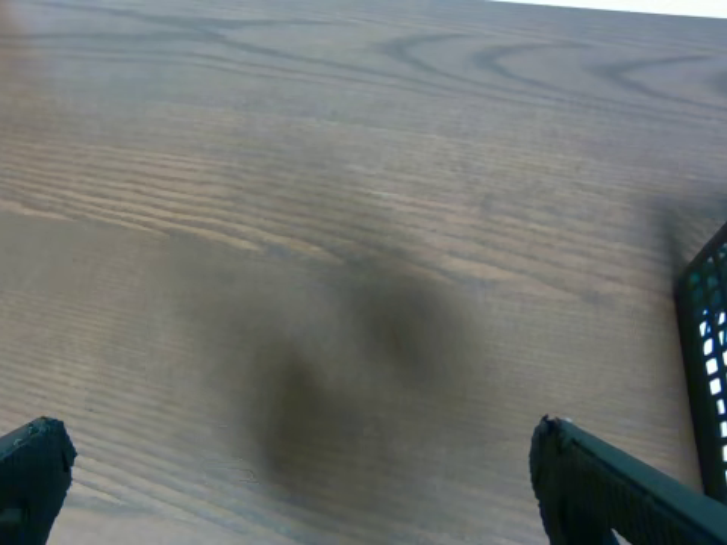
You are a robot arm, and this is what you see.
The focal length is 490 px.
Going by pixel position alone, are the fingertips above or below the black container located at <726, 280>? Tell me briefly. In the image, the fingertips are below the black container located at <726, 280>.
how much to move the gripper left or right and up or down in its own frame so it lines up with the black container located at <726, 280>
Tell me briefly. Move 0.242m to the right and 0.051m down.
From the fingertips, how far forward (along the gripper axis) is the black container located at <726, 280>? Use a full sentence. Only counting the approach direction, the black container located at <726, 280> is forward of the fingertip plane by 0.173m.
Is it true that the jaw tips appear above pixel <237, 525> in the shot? Yes.
